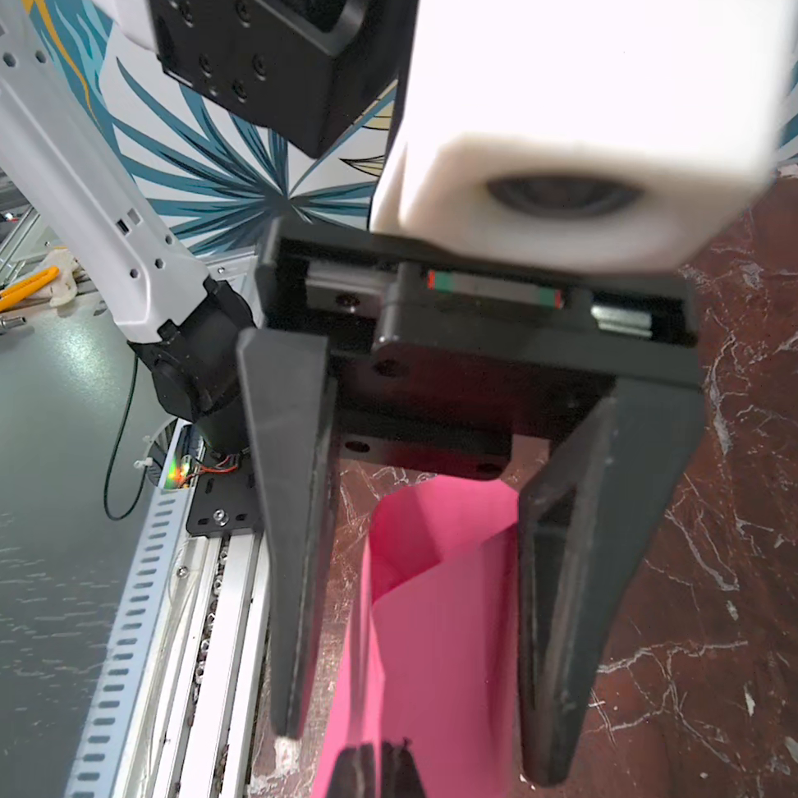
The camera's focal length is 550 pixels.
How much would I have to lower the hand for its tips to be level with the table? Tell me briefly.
The tips are 10.3 inches up.
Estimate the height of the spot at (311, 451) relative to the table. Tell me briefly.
Its height is 11.0 inches.
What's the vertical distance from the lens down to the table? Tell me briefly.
It's 14.3 inches up.
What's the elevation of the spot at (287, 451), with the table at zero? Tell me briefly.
Its height is 11.1 inches.
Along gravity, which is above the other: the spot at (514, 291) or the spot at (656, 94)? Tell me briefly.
It's the spot at (656, 94).
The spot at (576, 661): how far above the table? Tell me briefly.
It's 9.6 inches up.
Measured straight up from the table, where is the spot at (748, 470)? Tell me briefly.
It's 0.0 inches up.
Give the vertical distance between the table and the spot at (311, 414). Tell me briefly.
Its height is 11.2 inches.
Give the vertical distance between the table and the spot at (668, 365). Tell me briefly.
It's 10.6 inches up.
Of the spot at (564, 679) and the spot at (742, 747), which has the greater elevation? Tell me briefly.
The spot at (564, 679) is higher.
